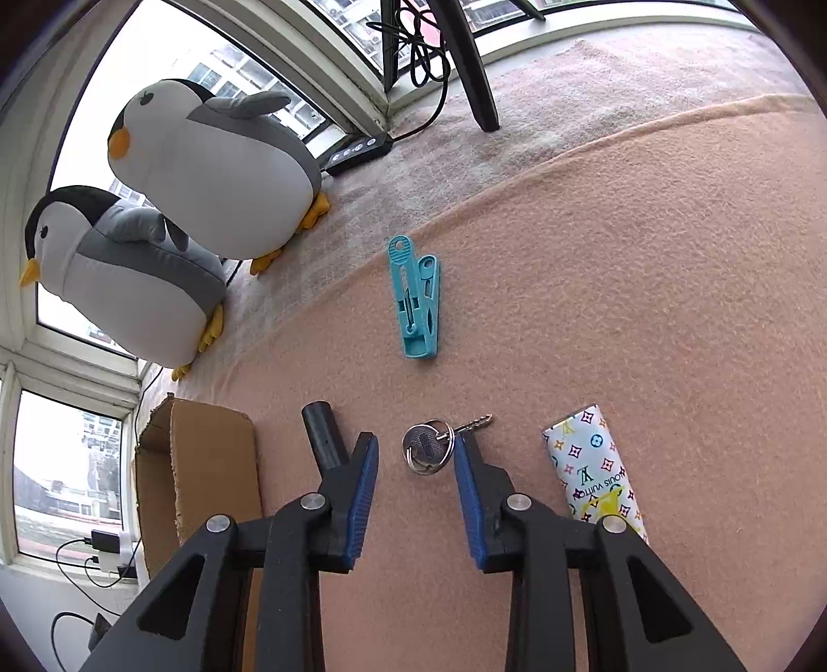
Prompt: Does moving the patterned white lighter to the image centre require increasing its x-coordinate?
Response: No.

Prompt: Trimming one side off the image so that the patterned white lighter stays in, which side goes, the left or right?
Response: Left.

Prompt: Moving at the same steady speed straight from the camera, which could the gripper reach last, the patterned white lighter or the teal plastic clip?
Response: The teal plastic clip.

